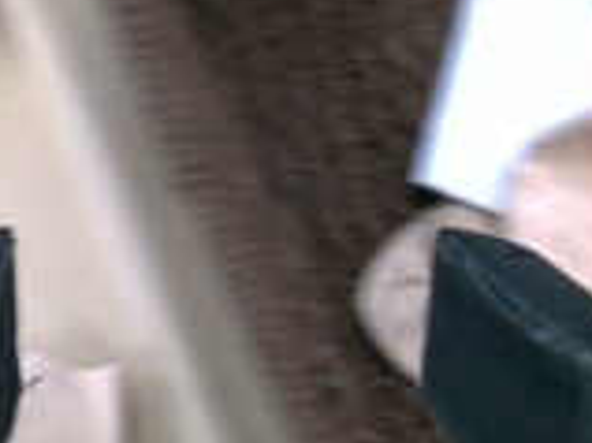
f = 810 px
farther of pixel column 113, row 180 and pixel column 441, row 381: pixel column 113, row 180
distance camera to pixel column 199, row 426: 0.262 m
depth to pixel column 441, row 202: 0.275 m
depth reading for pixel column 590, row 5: 0.282 m
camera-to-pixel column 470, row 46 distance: 0.280 m
